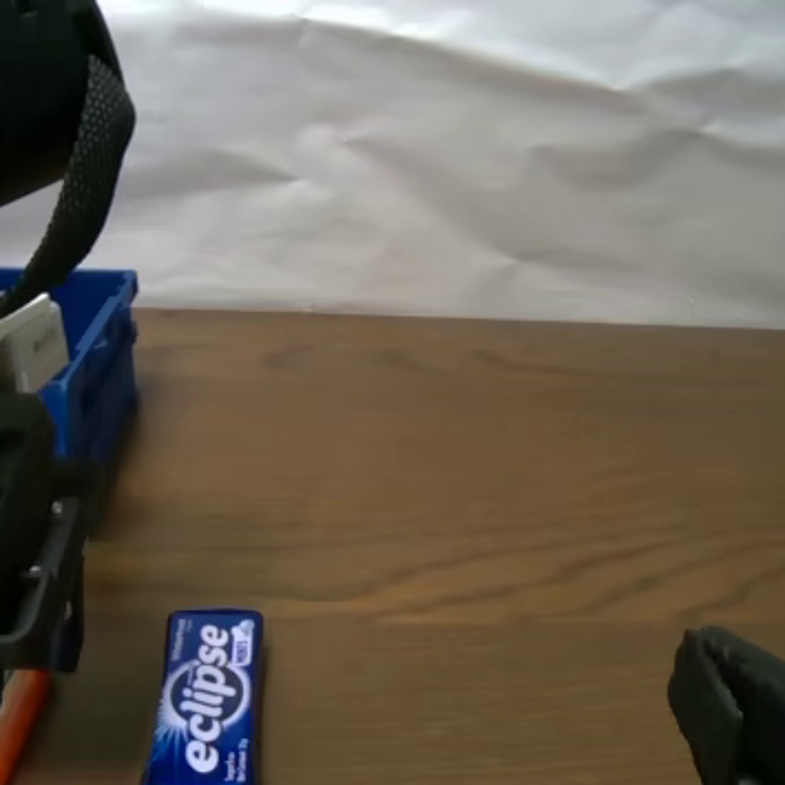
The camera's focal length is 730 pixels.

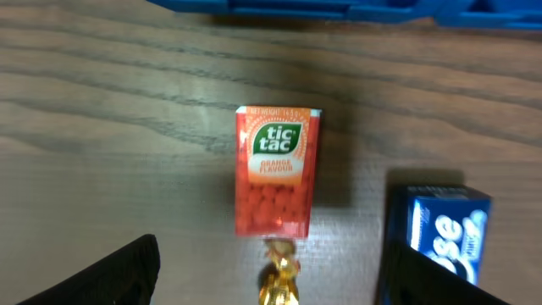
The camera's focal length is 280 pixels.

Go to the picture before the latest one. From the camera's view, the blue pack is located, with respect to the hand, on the left.
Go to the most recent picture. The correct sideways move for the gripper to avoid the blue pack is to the left.
